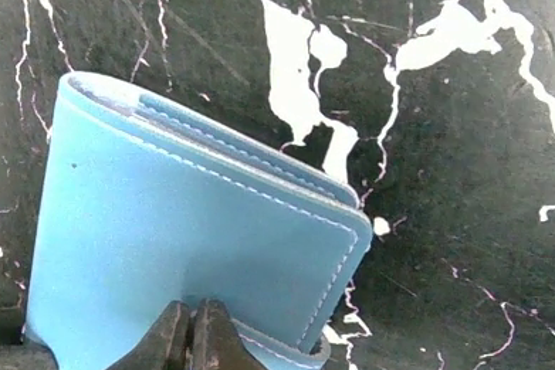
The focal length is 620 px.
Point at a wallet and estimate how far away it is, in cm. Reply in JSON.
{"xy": [186, 217], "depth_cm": 14.0}
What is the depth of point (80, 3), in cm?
14.3
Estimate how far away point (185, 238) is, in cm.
14.3
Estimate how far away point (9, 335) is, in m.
0.19
